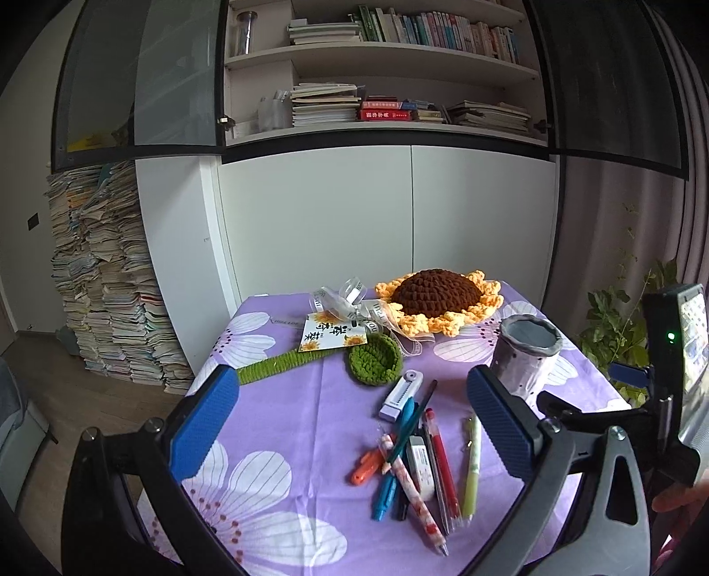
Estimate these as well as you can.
Query: How far away from the viewer does pixel [554, 117] sit?
A: 106.0 centimetres B: 57.8 centimetres
Result: B
Query: Which object, the green stem located at [284, 366] or the lilac correction tape located at [401, 395], has more distance to the camera?
A: the lilac correction tape B: the green stem
Result: B
Query: How far from the green stem located at [284, 366] is the crocheted sunflower located at [439, 301]?
A: 12.3 centimetres B: 6.6 centimetres C: 22.7 centimetres D: 42.0 centimetres
Result: C
Query: Farther one, the crocheted sunflower located at [439, 301] or the purple flowered tablecloth located at [284, 426]?
A: the purple flowered tablecloth B: the crocheted sunflower
Result: B
Query: Does pixel [368, 310] or pixel [415, 234] sit farther from the camera?
A: pixel [368, 310] B: pixel [415, 234]
Result: B
